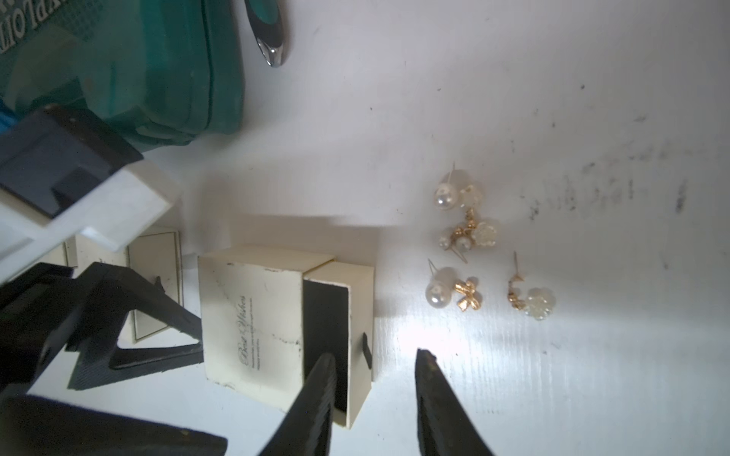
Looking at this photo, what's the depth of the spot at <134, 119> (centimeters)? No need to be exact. ~14 centimeters.
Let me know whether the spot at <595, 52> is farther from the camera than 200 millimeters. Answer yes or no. No.
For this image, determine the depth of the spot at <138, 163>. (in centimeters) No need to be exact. ~11 centimeters.
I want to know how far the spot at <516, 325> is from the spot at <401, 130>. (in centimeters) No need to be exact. ~11 centimeters.
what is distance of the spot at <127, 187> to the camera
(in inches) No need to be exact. ~4 inches.
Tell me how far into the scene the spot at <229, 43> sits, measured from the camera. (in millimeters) ~163 millimeters.
